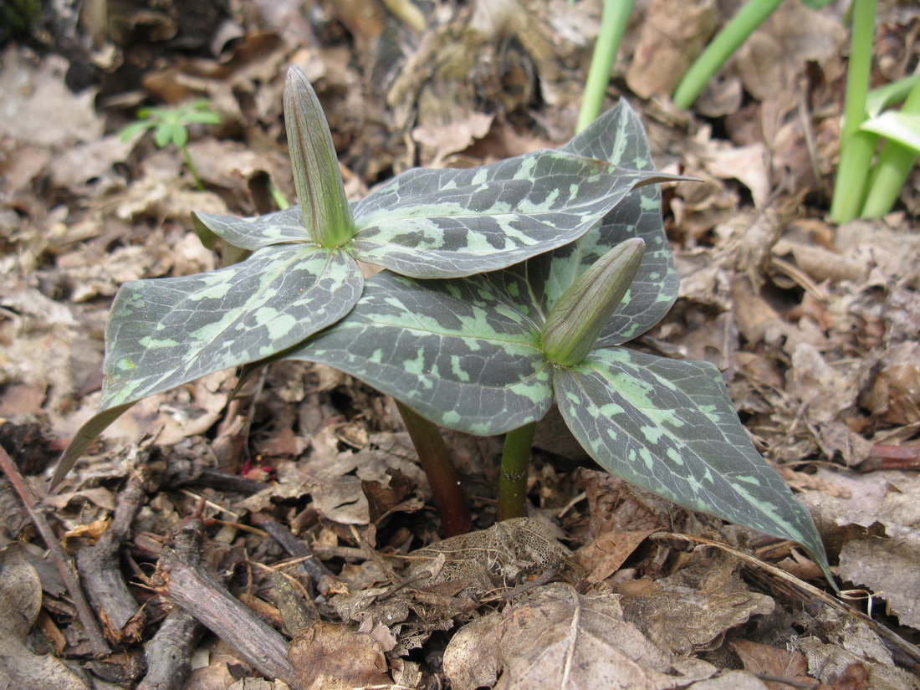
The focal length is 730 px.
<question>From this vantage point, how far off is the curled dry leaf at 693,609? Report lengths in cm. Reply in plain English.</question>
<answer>From the viewpoint of this photo, the curled dry leaf at 693,609 is 18.2 centimeters away.</answer>
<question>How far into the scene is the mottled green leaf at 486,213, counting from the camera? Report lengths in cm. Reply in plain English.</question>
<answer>In camera coordinates, the mottled green leaf at 486,213 has a depth of 19.6 centimeters.</answer>
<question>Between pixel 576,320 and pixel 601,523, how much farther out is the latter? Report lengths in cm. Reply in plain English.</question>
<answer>The depth gap between pixel 576,320 and the farther pixel 601,523 is 3.4 centimeters.</answer>
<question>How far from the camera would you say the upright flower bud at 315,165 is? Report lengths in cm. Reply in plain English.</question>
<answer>From the lens, the upright flower bud at 315,165 is about 18.6 centimeters away.</answer>
